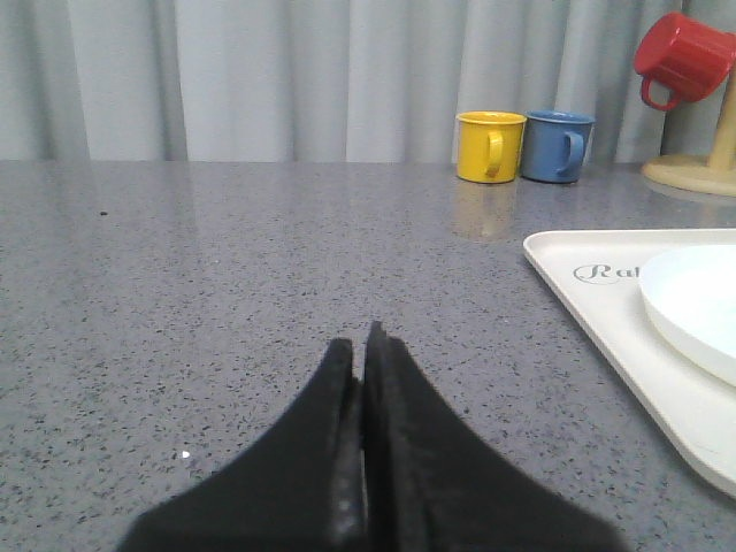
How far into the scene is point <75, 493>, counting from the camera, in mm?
I'd say 206 millimetres.
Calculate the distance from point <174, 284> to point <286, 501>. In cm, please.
Around 33.0 centimetres, point to point.
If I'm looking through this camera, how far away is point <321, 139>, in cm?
70.7 centimetres or so.
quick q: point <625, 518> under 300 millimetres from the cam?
yes
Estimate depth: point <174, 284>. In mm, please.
Looks like 370 millimetres.
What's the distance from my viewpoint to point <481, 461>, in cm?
Roughly 7.3 centimetres from the viewpoint.
